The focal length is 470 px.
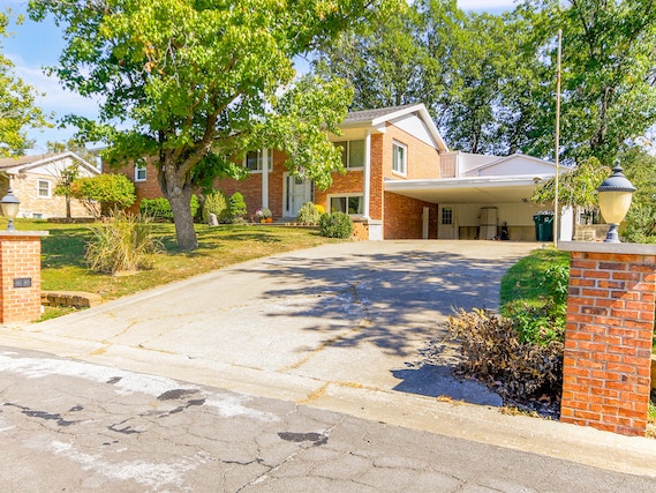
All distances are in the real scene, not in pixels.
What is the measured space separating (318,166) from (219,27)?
4445 mm

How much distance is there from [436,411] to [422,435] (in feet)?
1.79

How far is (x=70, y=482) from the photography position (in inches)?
113

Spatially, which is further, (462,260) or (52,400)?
(462,260)

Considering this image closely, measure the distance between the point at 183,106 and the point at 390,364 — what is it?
26.5ft

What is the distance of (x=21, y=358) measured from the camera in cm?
569

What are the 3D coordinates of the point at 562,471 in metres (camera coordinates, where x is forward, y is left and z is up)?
(3.15, -1.54, -1.48)

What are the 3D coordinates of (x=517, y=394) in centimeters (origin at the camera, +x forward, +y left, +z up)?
(443, -175, -137)

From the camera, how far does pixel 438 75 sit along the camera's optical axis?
35.1 metres

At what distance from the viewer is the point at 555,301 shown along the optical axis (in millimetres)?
4938

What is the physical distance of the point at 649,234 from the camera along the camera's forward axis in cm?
2225

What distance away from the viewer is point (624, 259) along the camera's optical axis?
3.77m

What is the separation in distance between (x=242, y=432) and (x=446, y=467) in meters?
1.53

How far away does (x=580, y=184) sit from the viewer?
16.0 m

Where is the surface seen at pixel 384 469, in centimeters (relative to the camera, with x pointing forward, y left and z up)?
(310, -37, -146)

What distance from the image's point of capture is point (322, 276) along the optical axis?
10.3 m

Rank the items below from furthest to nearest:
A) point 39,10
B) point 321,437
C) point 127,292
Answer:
point 39,10, point 127,292, point 321,437

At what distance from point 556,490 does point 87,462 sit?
3017 millimetres

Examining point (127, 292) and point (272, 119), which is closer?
point (127, 292)

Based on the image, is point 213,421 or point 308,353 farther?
point 308,353

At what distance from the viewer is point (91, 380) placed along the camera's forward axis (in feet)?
16.1

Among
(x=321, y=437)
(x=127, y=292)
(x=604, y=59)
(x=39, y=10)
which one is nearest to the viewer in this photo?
(x=321, y=437)

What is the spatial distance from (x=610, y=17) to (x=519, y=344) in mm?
23246
